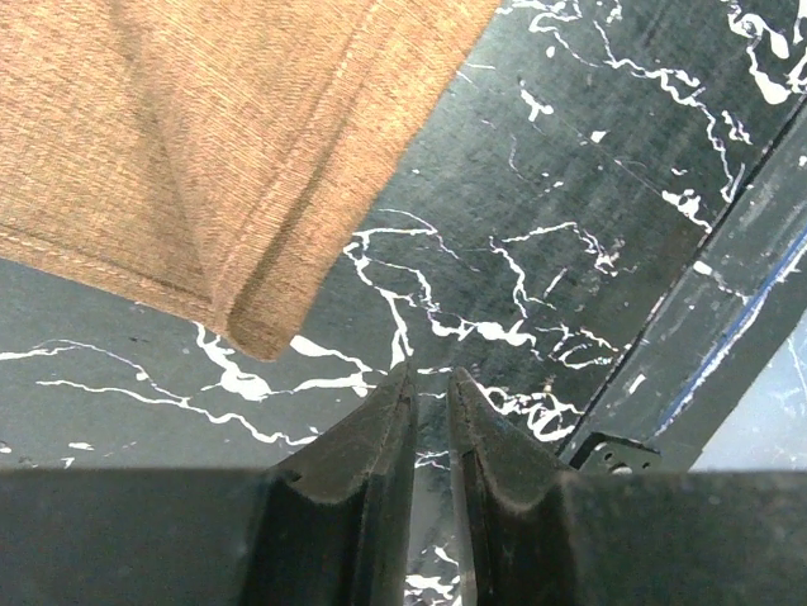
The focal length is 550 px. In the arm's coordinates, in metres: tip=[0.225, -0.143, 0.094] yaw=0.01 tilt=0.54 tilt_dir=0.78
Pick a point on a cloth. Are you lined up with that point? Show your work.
Cloth: at (158, 137)
Spot straight below the gripper: (350, 259)
Gap right in the image ≈ -0.057 m
Gap up in the image ≈ 0.052 m
Image right, in the arm's axes = (cos(yaw), sin(yaw)) = (cos(0.01), sin(0.01)) = (1.000, 0.010)
Image up, in the arm's axes = (-sin(yaw), cos(yaw)) = (-0.010, 1.000)
Move = gap right × image right + gap up × image up = -0.057 × (1.000, 0.010) + 0.052 × (-0.010, 1.000) = (-0.058, 0.051) m
Goal = tip + move = (0.225, -0.143) + (-0.058, 0.051) = (0.167, -0.092) m
Distance to move = √((-0.058)² + 0.051²) = 0.077 m
Lined up (within 0.02 m)? 0.077 ≥ 0.02, so no
